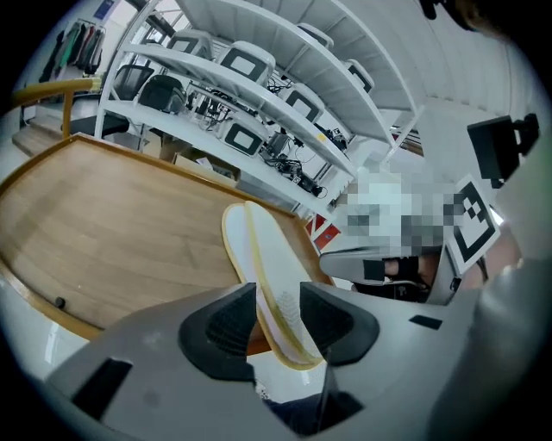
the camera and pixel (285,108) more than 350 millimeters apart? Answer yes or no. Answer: yes
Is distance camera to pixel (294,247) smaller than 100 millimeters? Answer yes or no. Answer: no
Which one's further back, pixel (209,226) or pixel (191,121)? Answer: pixel (191,121)
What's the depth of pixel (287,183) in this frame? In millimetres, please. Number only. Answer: 1019
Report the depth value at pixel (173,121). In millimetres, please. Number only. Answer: 559
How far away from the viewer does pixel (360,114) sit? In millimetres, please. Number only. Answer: 760
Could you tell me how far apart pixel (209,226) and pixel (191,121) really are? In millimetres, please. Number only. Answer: 1062
